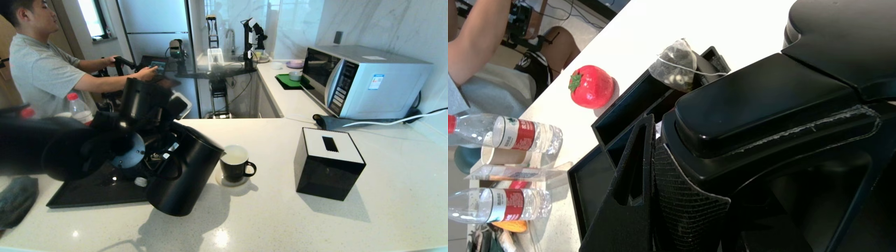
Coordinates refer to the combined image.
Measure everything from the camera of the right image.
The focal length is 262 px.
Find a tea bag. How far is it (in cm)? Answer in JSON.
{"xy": [676, 66], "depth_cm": 26.3}
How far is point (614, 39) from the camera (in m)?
0.488
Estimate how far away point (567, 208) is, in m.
0.522
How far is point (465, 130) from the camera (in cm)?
45.5
